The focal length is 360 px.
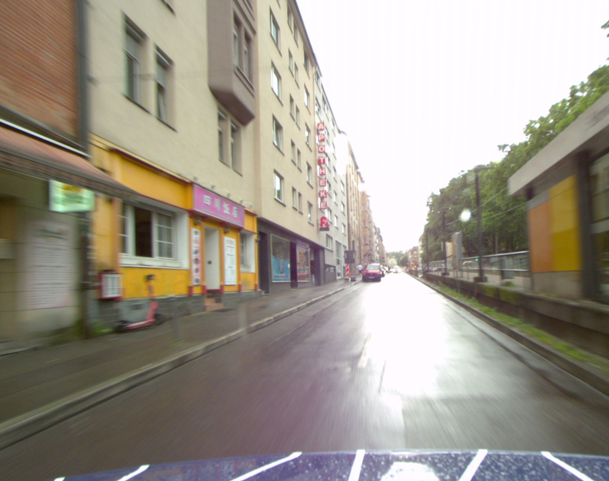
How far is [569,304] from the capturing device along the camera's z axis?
535 centimetres

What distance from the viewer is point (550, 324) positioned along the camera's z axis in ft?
19.0

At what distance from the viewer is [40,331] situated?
6.81m

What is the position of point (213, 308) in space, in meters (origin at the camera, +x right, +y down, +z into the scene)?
(-2.78, 2.24, 12.10)

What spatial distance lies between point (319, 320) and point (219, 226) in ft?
15.5

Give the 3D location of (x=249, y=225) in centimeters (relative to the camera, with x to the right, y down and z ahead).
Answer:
(-210, -59, 1558)

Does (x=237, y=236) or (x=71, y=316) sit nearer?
(x=71, y=316)

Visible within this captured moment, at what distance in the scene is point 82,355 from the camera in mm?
6801

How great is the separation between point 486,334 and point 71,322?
903cm

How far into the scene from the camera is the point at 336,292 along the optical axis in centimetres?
2059

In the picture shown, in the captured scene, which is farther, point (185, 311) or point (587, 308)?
point (185, 311)

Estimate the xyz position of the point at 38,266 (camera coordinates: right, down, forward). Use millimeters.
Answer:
(-4393, 484, 6912)

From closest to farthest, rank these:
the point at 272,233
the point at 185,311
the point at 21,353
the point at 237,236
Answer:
the point at 21,353
the point at 185,311
the point at 237,236
the point at 272,233

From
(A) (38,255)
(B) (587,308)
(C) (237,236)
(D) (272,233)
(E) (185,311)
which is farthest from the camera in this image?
(D) (272,233)

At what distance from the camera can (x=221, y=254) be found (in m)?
13.0

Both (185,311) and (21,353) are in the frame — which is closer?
(21,353)

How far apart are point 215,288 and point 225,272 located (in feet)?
2.26

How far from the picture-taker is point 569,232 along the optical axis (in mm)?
5398

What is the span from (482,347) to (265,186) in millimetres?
12158

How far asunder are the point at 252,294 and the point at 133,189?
7.11 meters

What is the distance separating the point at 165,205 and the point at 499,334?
29.6 ft

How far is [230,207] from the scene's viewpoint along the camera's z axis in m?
13.4

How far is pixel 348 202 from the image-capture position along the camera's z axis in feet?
160
